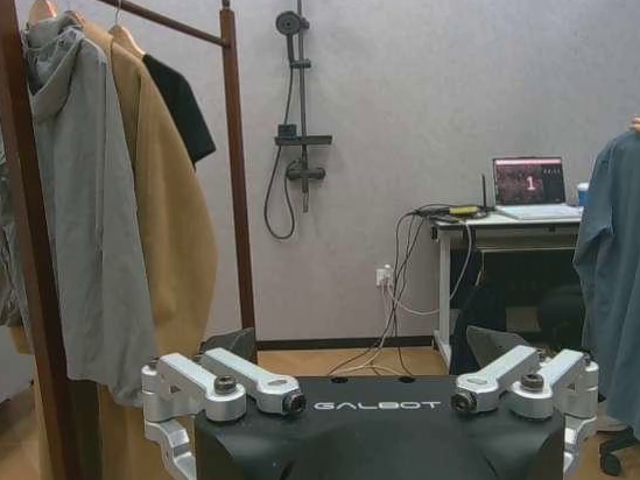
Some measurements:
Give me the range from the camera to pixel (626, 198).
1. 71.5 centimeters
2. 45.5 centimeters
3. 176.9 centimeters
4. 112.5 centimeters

4

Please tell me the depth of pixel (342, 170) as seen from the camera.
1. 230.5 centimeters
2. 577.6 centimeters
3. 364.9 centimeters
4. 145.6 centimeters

1

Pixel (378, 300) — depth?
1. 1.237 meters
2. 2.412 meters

2

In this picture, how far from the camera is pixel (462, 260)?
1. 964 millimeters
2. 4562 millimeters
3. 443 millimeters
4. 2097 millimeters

4

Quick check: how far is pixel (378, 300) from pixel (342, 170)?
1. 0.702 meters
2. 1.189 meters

1

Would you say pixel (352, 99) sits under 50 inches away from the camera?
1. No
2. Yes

1

